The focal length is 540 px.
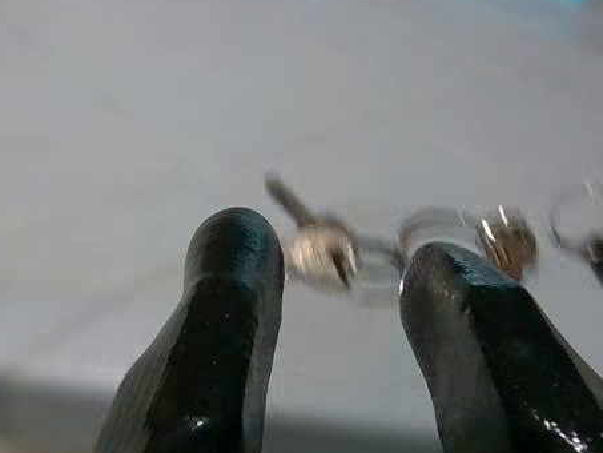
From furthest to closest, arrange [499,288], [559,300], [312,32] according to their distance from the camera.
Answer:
[312,32] → [559,300] → [499,288]

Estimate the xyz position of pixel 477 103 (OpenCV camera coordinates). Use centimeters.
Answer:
(11.3, -7.9, 34.6)

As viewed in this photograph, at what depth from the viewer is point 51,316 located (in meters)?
0.173

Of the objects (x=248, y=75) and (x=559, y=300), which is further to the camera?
(x=248, y=75)

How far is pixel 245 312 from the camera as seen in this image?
70mm

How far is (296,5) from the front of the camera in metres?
0.429

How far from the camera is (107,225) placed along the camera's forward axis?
0.679ft

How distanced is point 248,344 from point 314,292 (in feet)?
0.432

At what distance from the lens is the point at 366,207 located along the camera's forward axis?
23.9 cm

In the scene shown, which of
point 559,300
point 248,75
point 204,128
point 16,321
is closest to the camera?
point 16,321

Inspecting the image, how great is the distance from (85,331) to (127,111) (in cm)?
13.5

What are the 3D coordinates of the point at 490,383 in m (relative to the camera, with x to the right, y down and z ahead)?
(0.023, 0.019, 0.067)

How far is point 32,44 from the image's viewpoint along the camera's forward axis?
12.10 inches

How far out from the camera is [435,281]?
88mm

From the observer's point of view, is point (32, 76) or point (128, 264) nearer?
point (128, 264)

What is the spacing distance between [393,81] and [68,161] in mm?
207

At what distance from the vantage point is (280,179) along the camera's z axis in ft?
0.804

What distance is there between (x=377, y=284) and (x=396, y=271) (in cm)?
1.2

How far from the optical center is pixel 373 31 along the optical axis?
0.416m

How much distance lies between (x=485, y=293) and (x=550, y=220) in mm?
205

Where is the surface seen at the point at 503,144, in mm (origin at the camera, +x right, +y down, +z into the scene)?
(116, -47, 307)

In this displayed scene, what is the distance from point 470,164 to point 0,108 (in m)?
0.233

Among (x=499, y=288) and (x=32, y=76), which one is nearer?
(x=499, y=288)
